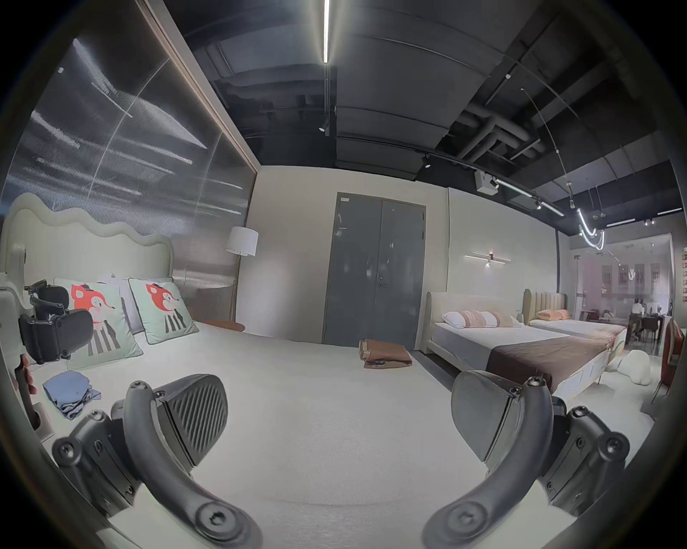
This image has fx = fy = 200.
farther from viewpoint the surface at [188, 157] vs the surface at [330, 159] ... the surface at [330, 159]
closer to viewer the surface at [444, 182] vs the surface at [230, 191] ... the surface at [230, 191]
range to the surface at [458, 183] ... 3.1 m
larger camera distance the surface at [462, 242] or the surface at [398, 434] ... the surface at [462, 242]
